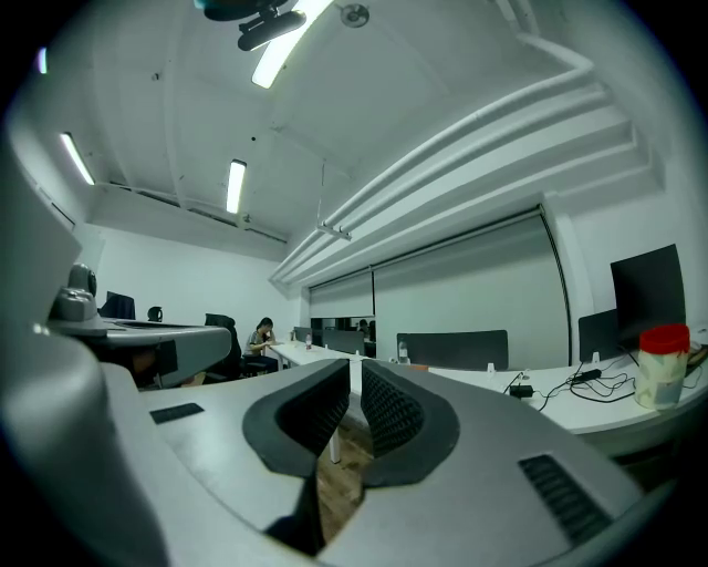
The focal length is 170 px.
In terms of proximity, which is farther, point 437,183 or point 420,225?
point 420,225

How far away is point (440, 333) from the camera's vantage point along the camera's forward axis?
3.638ft

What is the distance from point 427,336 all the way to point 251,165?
10.833 ft

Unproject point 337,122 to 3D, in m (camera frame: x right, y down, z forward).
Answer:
(-0.200, -1.919, 1.616)

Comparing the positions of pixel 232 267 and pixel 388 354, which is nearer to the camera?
pixel 388 354

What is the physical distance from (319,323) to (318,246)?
6.195 ft

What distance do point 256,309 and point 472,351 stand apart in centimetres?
397.5

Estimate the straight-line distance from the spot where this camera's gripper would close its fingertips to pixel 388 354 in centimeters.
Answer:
187.8

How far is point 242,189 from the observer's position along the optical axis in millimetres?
2640

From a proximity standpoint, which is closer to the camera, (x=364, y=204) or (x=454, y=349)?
(x=454, y=349)

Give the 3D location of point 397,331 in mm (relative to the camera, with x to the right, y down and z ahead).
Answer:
(465, 566, 1727)

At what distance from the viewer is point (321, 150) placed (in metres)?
1.94

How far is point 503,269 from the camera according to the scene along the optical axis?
103.0 centimetres

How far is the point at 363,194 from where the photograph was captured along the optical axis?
124.1cm

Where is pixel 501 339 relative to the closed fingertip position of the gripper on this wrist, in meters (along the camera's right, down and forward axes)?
(0.900, 0.314, 0.687)

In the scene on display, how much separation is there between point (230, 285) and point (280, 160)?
2.79m

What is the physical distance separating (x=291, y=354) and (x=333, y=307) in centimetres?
117.0

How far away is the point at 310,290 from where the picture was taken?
11.769 ft

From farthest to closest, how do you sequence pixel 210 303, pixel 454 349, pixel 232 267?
pixel 232 267, pixel 210 303, pixel 454 349

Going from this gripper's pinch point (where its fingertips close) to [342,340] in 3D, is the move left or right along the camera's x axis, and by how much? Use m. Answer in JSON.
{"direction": "left", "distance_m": 0.139}

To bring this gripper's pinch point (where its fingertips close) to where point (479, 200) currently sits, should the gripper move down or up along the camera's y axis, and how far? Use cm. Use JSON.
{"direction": "up", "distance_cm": 64.7}

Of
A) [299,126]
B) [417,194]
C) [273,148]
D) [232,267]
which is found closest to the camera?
[417,194]

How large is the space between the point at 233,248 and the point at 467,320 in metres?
4.57

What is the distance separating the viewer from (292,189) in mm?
2719

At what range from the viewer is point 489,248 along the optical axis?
3.711 feet

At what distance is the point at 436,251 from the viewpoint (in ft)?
4.97

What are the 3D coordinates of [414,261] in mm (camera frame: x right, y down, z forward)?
(629, -178, 1702)
